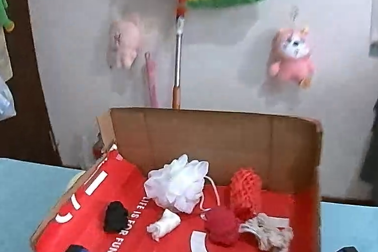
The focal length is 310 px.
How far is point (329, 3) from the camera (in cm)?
106.5
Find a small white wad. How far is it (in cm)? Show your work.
Pixel: (165, 225)
Endpoints: (151, 237), (175, 213)
Size in the image = √((175 - 151)² + (237 - 213)²) = 34 px
True size ≈ 5.0 cm
Distance = focal length × true size / size in the image = 310 × 5.0 / 34 = 45.6 cm
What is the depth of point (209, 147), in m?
0.506
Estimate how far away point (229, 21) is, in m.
1.215
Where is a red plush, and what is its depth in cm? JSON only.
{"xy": [220, 227], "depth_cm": 41.7}
